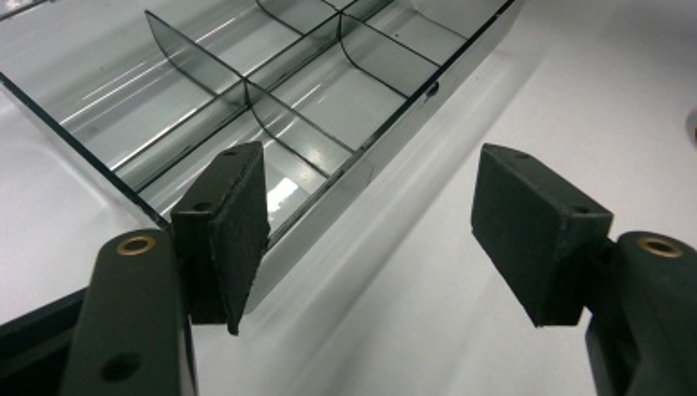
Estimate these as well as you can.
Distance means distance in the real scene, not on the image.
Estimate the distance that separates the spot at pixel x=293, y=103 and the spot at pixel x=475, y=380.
Around 5.1 inches.
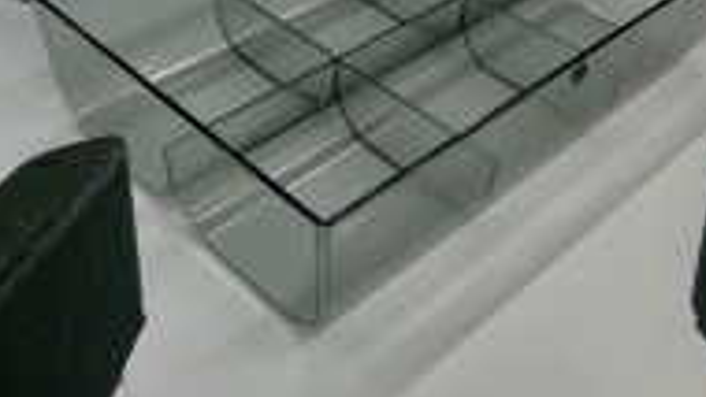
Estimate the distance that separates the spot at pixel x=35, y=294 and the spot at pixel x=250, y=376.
Around 4.7 inches.
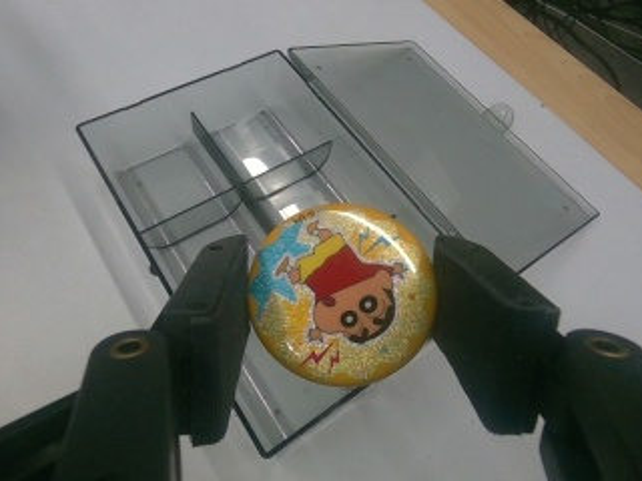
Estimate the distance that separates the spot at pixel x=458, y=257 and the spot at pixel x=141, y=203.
Around 8.1 inches.
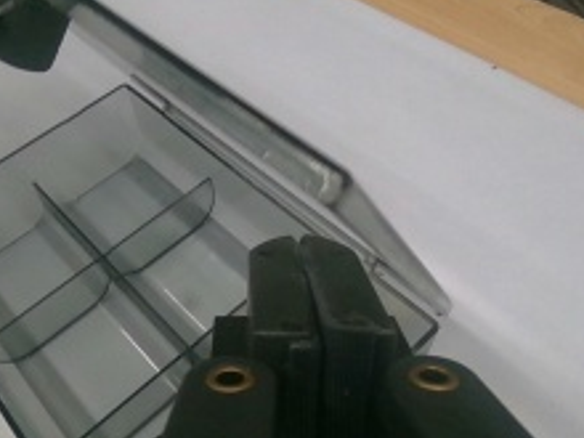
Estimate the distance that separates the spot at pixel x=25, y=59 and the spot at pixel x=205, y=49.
Around 7.4 inches.
